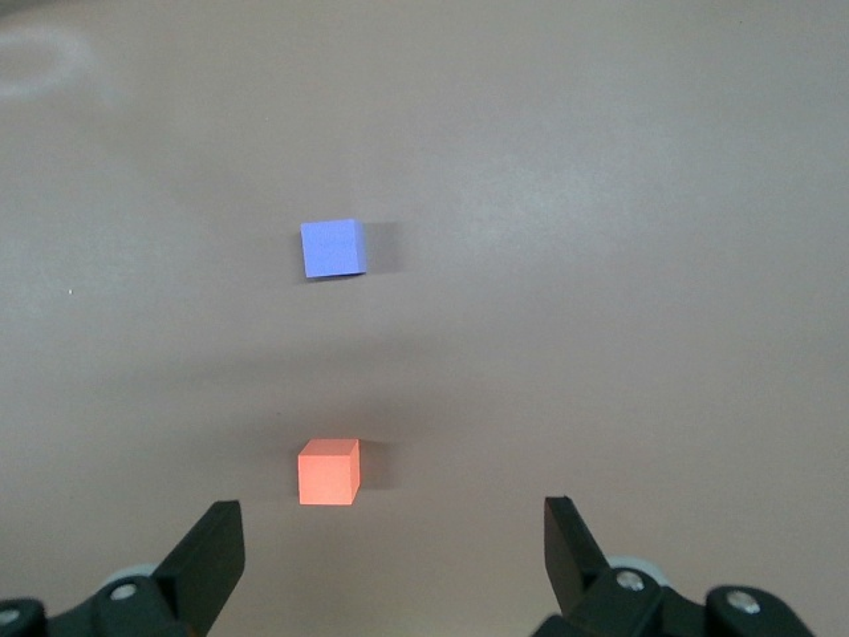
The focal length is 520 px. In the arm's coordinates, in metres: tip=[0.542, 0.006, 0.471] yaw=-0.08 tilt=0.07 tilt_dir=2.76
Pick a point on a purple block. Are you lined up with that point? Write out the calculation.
Purple block: pixel (330, 250)
Spot straight below the gripper: (439, 332)
Error right in the image: about -0.116 m
Error up in the image: about 0.098 m
Image right, in the arm's axes = (cos(yaw), sin(yaw)) = (cos(-0.08), sin(-0.08)) = (0.997, -0.080)
Image up, in the arm's axes = (-sin(yaw), cos(yaw)) = (0.080, 0.997)
Move = error right * image right + error up * image up = -0.116 * (0.997, -0.080) + 0.098 * (0.080, 0.997) = (-0.108, 0.107) m
Target = tip + move = (0.542, 0.006) + (-0.108, 0.107) = (0.434, 0.113) m
Length of the move = sqrt((-0.108)^2 + 0.107^2) = 0.152 m
Lined up (within 0.02 m)? 0.152 >= 0.02, so no
